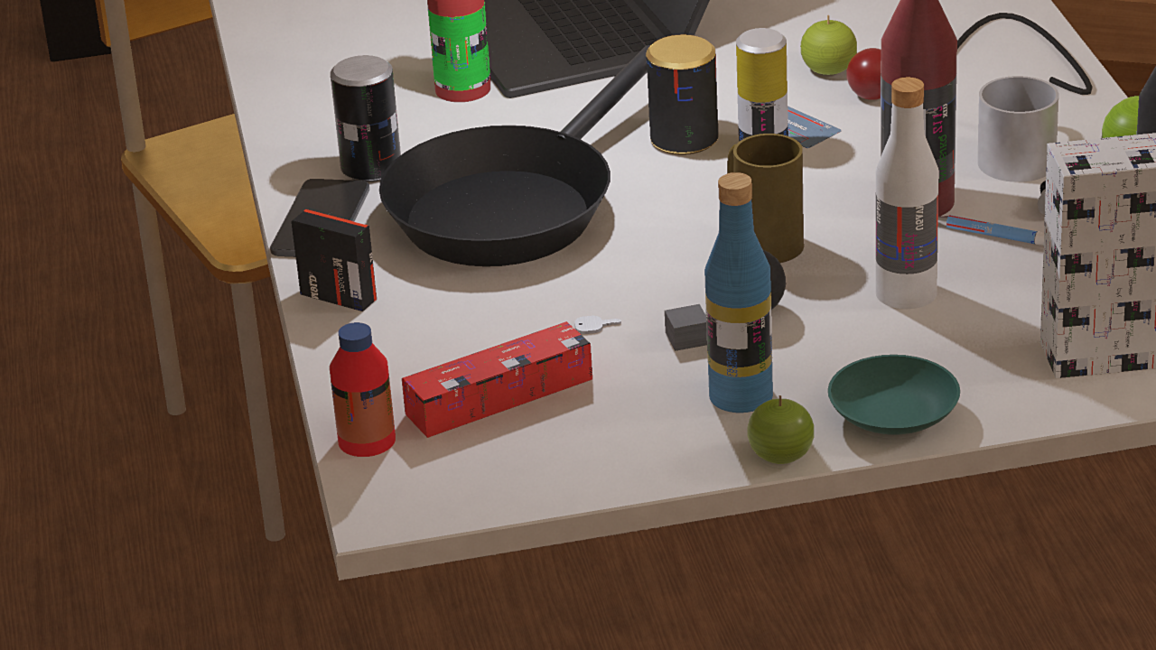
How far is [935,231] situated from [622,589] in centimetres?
133.1

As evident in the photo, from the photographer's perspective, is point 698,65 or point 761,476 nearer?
point 761,476

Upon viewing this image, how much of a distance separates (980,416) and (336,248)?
655 millimetres

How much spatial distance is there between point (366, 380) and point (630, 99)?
71.7 centimetres

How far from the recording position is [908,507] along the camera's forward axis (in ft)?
13.68

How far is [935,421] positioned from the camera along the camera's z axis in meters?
2.65

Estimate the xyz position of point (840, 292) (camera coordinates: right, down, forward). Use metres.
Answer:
(0.259, -0.033, 2.889)

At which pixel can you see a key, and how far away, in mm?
(593, 324), 2856 mm

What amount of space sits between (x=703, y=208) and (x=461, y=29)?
0.38 metres

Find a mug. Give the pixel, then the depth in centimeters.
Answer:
[1016,127], 301.8 centimeters

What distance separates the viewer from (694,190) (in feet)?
10.08

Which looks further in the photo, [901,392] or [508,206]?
[508,206]

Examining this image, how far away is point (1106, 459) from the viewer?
4.24m

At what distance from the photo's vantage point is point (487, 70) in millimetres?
3268

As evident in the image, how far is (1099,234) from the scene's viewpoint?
2659mm

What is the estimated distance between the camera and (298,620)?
13.206 feet

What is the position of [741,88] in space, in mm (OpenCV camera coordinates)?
(173, -249, 3083)

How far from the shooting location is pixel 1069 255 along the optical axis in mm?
2668

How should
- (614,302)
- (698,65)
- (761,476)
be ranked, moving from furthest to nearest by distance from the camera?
1. (698,65)
2. (614,302)
3. (761,476)
